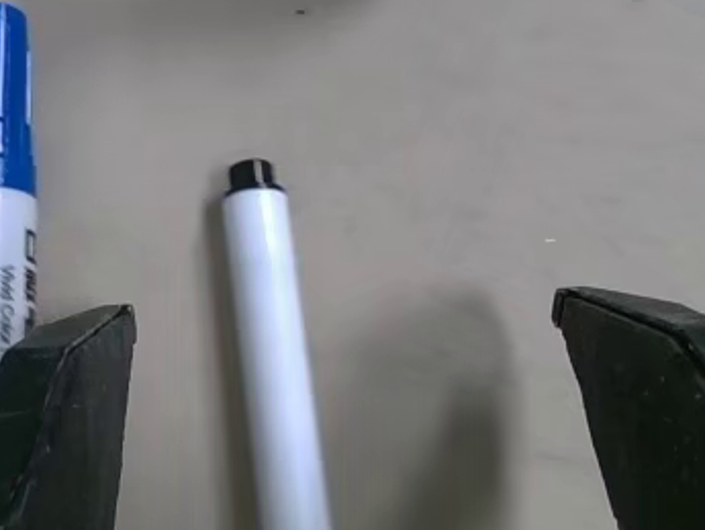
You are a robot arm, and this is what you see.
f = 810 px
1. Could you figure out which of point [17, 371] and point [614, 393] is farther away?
The more distant is point [614, 393].
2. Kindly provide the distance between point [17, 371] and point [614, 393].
Best guess: 6.5 cm.
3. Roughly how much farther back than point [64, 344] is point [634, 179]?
Something like 5.9 cm.
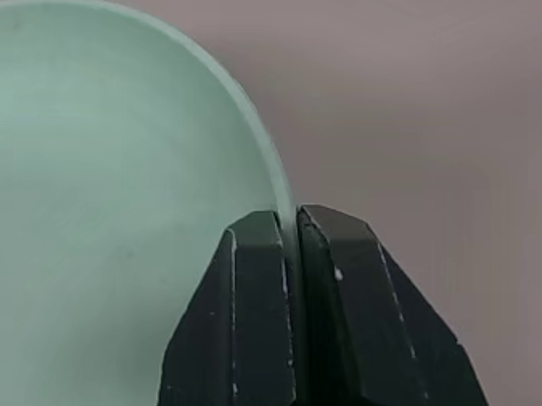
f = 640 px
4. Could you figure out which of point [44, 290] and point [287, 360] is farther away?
The more distant is point [44, 290].
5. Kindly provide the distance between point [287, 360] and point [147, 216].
Best guess: 7.5 cm.
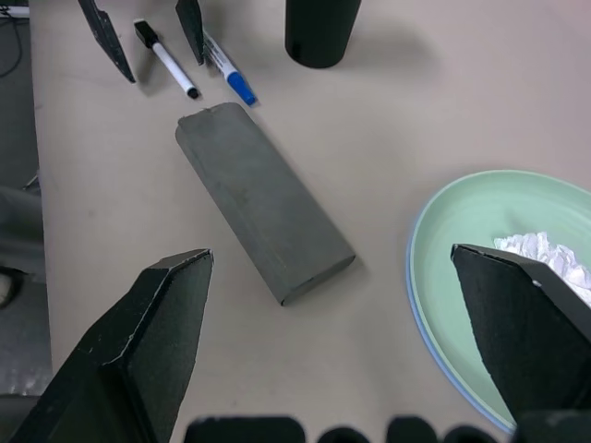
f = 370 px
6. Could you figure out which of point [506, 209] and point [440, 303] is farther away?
The more distant is point [506, 209].
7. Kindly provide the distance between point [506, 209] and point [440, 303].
Best guess: 10.0 cm.
